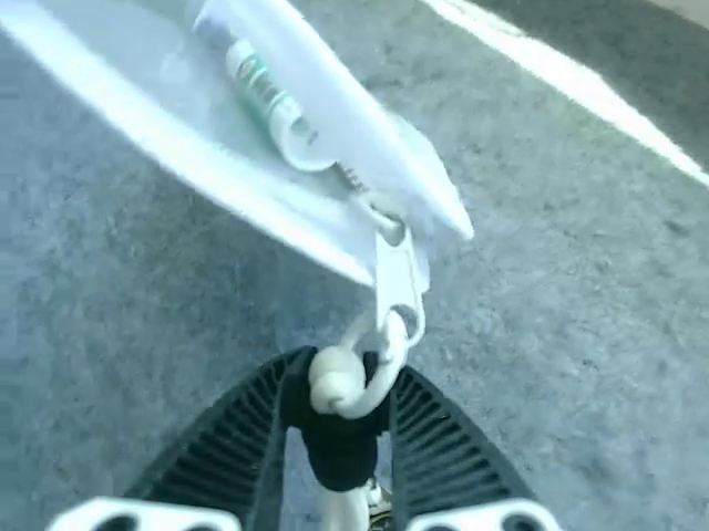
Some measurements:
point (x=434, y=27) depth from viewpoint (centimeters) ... 35.6
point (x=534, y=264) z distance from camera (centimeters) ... 24.8
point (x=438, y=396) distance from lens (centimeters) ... 10.5
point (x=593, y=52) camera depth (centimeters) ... 34.5
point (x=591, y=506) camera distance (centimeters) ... 19.2
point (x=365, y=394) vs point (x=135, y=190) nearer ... point (x=365, y=394)
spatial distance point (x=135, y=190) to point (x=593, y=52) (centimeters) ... 30.9
